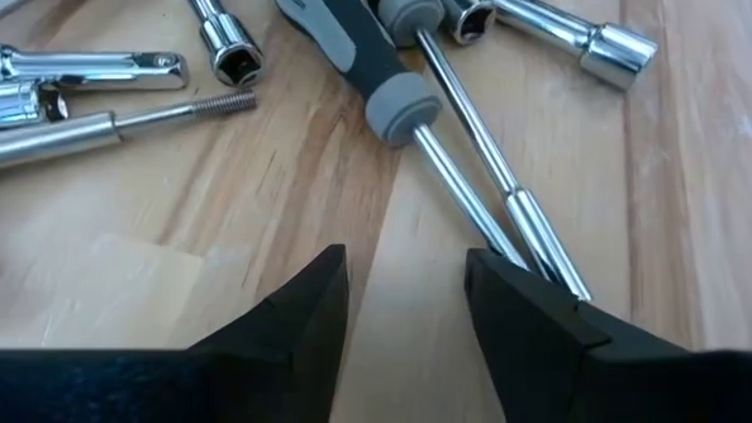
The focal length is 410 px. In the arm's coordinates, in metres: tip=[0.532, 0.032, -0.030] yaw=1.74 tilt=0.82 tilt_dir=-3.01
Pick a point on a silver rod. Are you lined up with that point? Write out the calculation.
Silver rod: pixel (456, 183)
Going straight down, the gripper lands at: (409, 265)
Gap right in the image ≈ 0.011 m
Gap up in the image ≈ 0.019 m
Image right, in the arm's axes = (cos(yaw), sin(yaw)) = (cos(1.74), sin(1.74)) = (-0.168, 0.986)
Image up, in the arm's axes = (-sin(yaw), cos(yaw)) = (-0.986, -0.168)
Move = gap right × image right + gap up × image up = 0.011 × (-0.168, 0.986) + 0.019 × (-0.986, -0.168) = (-0.021, 0.008) m
Target = tip + move = (0.532, 0.032) + (-0.021, 0.008) = (0.511, 0.040) m
Length of the move = √((-0.021)² + 0.008²) = 0.022 m
Lined up (within 0.02 m)? 0.022 ≥ 0.02, so no
